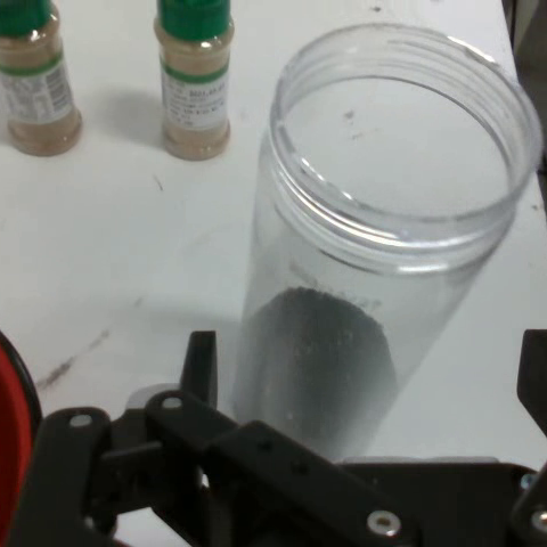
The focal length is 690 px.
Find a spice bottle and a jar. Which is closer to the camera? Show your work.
Spice bottle: at (194, 29), depth ~ 30.5 cm
Jar: at (401, 147), depth ~ 17.2 cm
Depths: 17.2 < 30.5
Answer: jar
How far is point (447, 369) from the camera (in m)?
0.319
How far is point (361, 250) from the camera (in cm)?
15.2
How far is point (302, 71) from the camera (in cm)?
16.5
